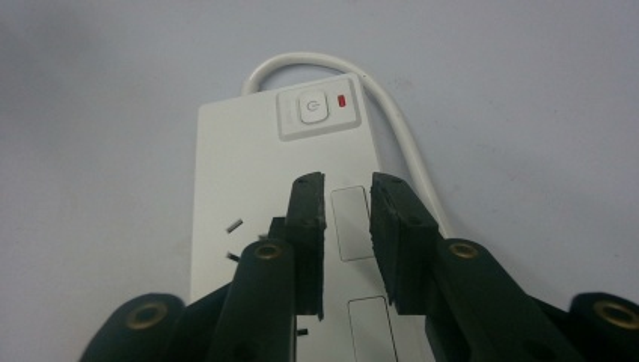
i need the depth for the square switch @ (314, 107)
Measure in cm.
15.4
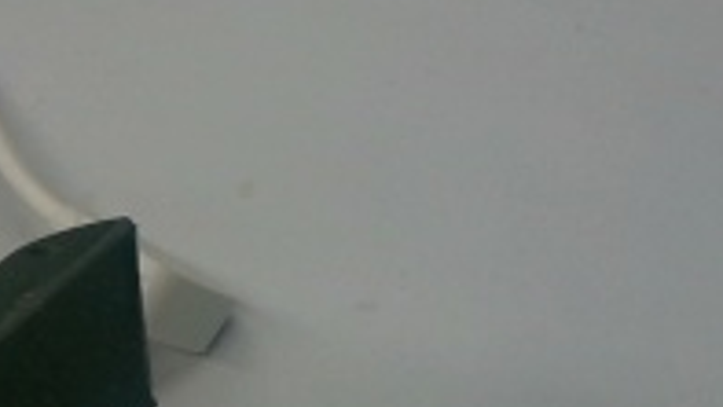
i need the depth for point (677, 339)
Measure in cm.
20.0
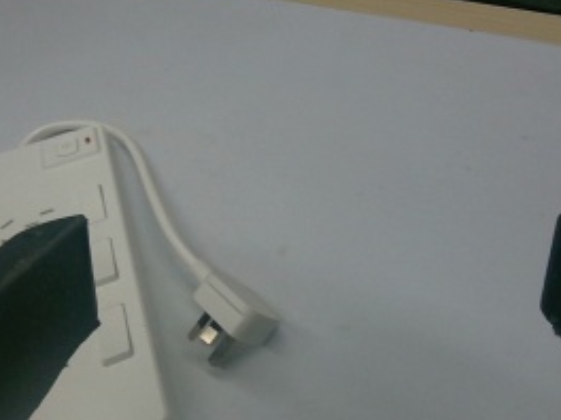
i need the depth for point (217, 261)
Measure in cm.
27.0
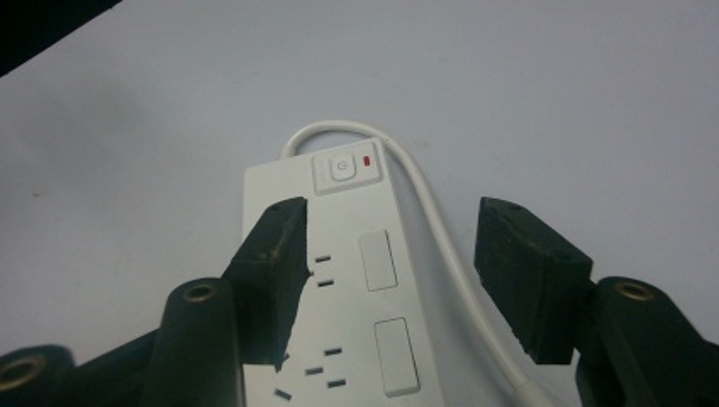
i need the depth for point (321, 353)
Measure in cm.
15.9
